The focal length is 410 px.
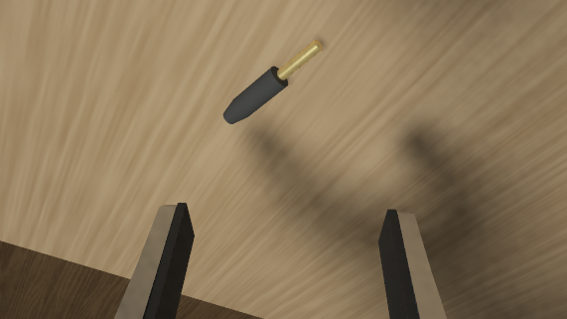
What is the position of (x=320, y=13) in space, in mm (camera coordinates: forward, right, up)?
(129, 12, 46)

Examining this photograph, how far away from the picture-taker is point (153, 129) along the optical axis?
166 millimetres

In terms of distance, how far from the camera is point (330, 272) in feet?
0.777

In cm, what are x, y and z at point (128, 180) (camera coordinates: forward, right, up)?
(18.8, -7.0, -0.9)

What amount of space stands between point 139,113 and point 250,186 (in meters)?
0.058

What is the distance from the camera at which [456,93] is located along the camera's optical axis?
14.8 centimetres

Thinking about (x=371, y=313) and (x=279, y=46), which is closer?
(x=279, y=46)

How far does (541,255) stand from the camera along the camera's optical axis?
0.217 meters

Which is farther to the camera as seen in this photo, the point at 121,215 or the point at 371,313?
the point at 371,313

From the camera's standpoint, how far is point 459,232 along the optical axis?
0.205 meters

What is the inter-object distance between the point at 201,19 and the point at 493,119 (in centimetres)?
11.3

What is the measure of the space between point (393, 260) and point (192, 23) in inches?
3.76

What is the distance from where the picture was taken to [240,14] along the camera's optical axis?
130mm

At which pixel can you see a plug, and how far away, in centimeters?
[267, 85], 13.9 centimeters

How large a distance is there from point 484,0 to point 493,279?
0.568ft

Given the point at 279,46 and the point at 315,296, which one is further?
the point at 315,296

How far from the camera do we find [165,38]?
13.7cm

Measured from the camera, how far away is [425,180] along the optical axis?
0.590 feet
